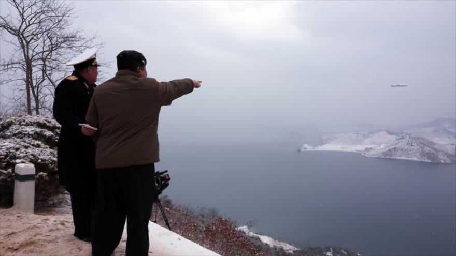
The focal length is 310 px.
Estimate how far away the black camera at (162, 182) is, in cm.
408.2
